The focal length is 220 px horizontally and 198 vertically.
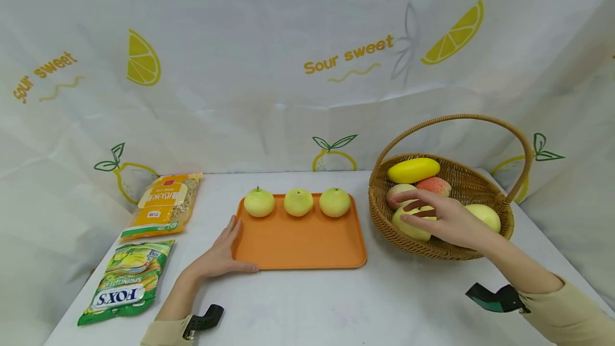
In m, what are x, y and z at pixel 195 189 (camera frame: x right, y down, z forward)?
(-0.298, 0.050, 0.635)

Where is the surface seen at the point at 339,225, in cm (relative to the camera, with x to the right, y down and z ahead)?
(9.1, 13.9, 53.9)

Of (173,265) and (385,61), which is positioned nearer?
(385,61)

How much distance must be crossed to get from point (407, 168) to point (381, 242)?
0.204 metres

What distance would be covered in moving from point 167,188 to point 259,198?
0.278 metres

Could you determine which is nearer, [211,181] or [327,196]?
[327,196]

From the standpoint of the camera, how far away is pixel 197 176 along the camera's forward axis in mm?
661

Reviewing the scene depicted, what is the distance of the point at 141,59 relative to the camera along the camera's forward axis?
42.6cm

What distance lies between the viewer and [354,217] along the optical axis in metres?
0.552

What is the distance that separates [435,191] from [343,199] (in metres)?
0.207

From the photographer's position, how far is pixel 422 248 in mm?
379

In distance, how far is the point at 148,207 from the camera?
0.572m

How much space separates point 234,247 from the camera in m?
0.521

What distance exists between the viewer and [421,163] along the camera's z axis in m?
0.538

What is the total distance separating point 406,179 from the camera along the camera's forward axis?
1.807 ft

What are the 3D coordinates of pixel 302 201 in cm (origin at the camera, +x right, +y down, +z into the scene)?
(0.3, 7.2, 51.5)

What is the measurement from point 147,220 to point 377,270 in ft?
1.789

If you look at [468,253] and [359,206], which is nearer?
[468,253]

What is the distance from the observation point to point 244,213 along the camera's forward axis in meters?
0.573

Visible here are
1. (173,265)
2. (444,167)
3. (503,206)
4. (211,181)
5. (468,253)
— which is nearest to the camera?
(468,253)

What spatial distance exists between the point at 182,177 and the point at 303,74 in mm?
468

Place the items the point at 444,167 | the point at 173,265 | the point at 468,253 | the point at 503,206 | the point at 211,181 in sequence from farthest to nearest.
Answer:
1. the point at 211,181
2. the point at 444,167
3. the point at 173,265
4. the point at 503,206
5. the point at 468,253

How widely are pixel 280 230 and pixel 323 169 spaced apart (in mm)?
250
